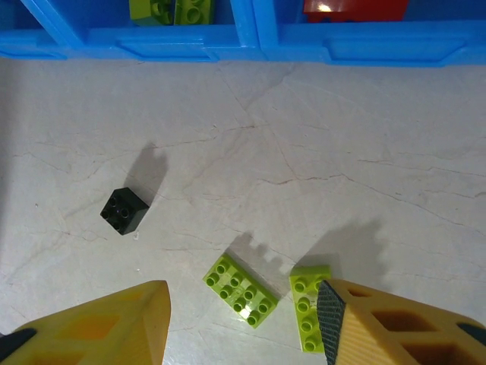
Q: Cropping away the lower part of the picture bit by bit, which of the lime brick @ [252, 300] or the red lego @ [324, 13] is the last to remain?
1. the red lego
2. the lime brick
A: 1.
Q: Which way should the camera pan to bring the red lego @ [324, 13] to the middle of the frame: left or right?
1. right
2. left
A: 1.
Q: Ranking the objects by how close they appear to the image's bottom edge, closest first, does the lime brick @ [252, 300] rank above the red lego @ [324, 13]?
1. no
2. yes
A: 2.
